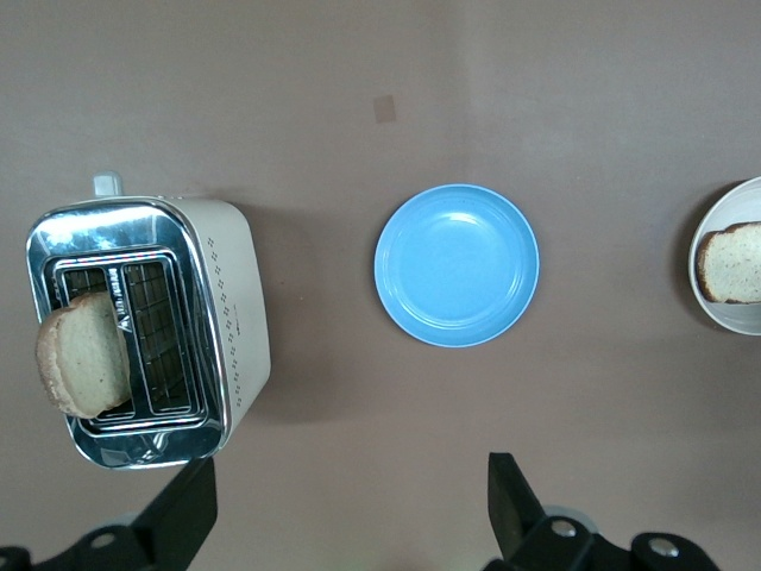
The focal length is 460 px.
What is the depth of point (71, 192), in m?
0.555
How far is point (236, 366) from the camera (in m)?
0.446
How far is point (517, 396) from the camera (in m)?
0.610
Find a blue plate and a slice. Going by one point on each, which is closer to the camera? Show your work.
Blue plate: pixel (458, 252), depth ≈ 56.4 cm
Slice: pixel (83, 359), depth ≈ 38.4 cm
Comparison: 38.4 < 56.4
Closer to the camera: slice
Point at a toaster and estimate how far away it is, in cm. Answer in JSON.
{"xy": [173, 261], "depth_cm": 39.2}
